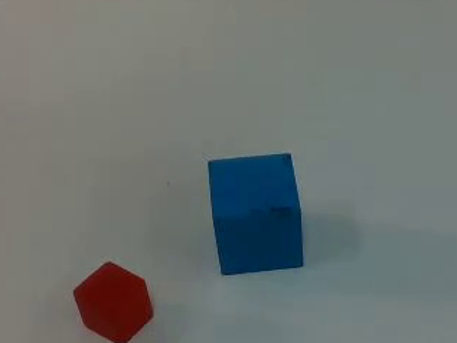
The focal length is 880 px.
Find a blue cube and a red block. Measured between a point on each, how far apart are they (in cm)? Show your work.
Blue cube: at (253, 190), depth: about 49.3 cm
Red block: at (113, 299), depth: about 47.1 cm
Difference across the image: about 9.5 cm
Depth difference = 49.3 - 47.1 = 2.2 cm
Distance = sqrt(difference across the image^2 + depth difference^2) = sqrt(9.5^2 + 2.2^2) = 9.8 cm
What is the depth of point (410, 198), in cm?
56.2
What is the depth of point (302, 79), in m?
0.645
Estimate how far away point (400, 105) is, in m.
0.624
